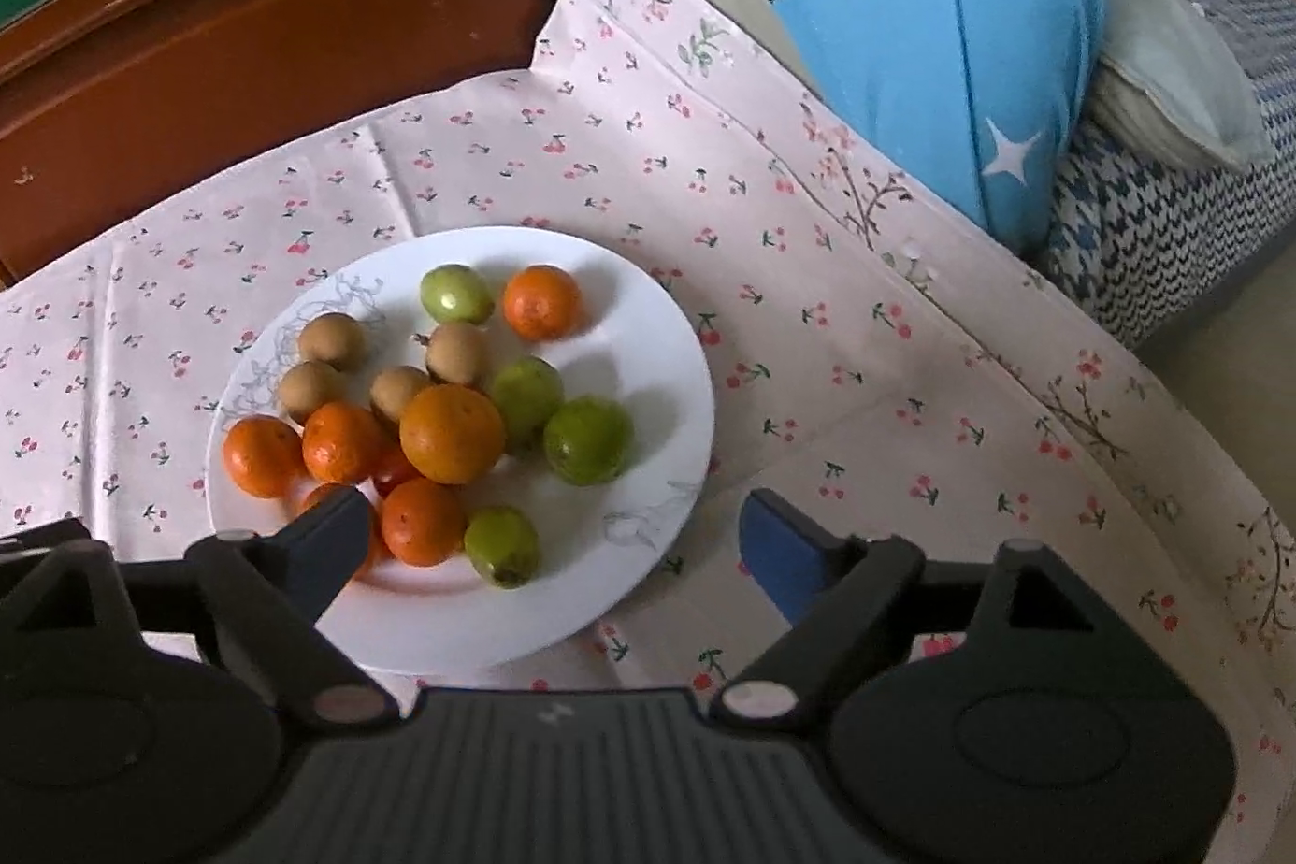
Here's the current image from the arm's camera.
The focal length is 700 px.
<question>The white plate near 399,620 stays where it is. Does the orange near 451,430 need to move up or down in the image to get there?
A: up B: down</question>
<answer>B: down</answer>
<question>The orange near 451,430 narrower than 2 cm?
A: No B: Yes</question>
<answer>A: No</answer>
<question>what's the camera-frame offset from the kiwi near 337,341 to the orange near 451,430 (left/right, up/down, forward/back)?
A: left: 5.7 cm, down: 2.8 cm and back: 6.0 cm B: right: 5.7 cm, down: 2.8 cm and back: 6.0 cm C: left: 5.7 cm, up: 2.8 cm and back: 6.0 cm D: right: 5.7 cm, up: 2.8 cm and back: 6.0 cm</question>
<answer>B: right: 5.7 cm, down: 2.8 cm and back: 6.0 cm</answer>
